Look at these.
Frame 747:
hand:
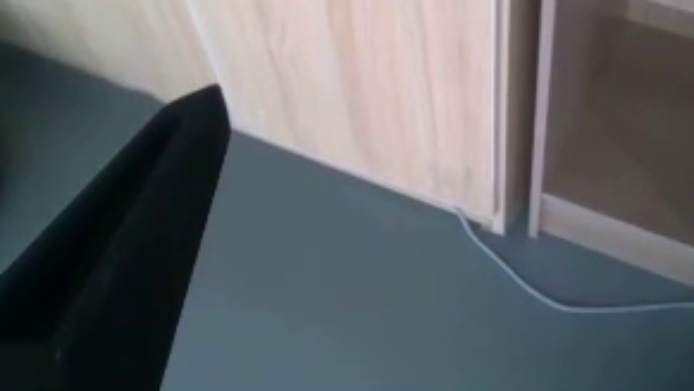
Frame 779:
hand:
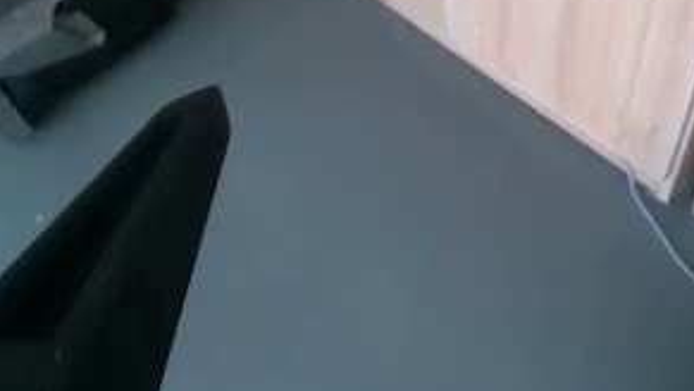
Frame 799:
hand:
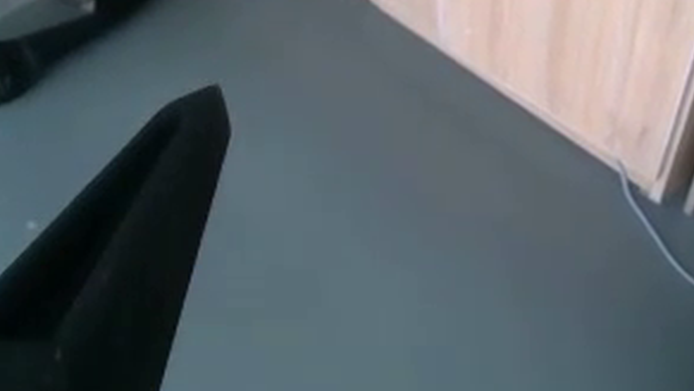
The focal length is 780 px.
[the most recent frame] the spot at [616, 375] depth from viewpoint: 110 cm
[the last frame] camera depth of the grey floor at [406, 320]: 118 cm
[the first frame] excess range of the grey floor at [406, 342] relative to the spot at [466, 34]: 28 cm
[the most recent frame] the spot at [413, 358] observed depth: 115 cm
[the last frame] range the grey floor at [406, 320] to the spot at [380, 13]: 64 cm
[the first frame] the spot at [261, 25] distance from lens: 106 cm
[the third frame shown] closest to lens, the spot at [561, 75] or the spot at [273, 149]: the spot at [561, 75]
